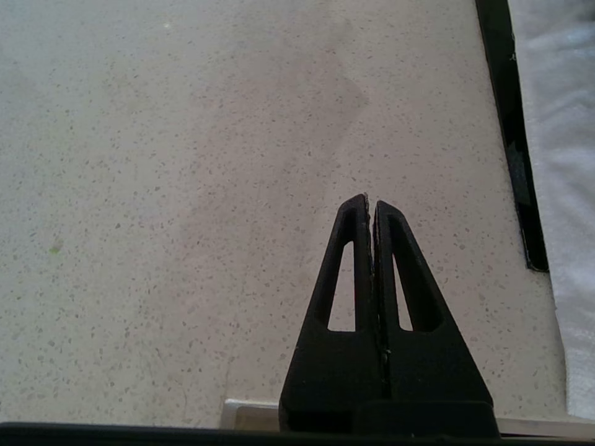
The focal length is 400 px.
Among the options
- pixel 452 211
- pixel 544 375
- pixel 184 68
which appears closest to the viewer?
pixel 544 375

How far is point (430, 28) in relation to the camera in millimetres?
399

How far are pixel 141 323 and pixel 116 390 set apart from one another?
0.043 meters

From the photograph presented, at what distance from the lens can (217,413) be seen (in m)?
0.247

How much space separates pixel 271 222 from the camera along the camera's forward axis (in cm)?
30.5

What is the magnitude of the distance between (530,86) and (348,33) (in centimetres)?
18.1

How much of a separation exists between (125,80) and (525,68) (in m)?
0.374

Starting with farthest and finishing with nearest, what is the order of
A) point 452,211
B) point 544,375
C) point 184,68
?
point 184,68 → point 452,211 → point 544,375

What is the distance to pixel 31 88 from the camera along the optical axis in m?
0.403

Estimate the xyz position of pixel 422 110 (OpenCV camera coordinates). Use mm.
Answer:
(110, -99, 347)

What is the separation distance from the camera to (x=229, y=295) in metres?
0.282

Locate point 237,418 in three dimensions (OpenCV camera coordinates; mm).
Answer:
(-36, 119, 245)

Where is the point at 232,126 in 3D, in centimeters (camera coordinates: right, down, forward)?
(-5.5, -8.4, 35.6)

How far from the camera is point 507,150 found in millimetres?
318

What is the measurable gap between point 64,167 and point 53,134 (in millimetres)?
42

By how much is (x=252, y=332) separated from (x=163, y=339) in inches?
2.32

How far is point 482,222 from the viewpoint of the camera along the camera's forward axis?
28.9 cm

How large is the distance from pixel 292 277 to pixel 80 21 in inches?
14.97

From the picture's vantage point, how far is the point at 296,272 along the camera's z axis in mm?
284

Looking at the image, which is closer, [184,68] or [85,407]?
[85,407]

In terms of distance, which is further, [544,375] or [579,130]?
[579,130]

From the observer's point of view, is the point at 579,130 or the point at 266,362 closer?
the point at 266,362

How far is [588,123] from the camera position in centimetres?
31.4
